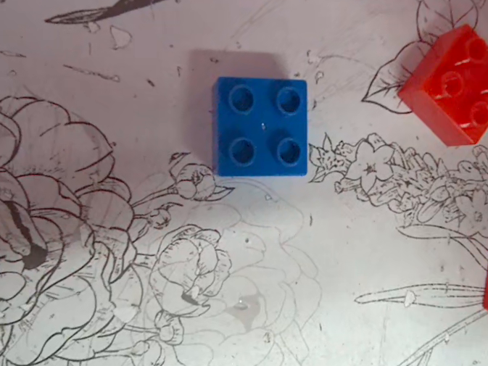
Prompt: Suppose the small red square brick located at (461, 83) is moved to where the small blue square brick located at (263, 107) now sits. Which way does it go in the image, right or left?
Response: left

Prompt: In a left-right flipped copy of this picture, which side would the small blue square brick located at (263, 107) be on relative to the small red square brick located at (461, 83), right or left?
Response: right

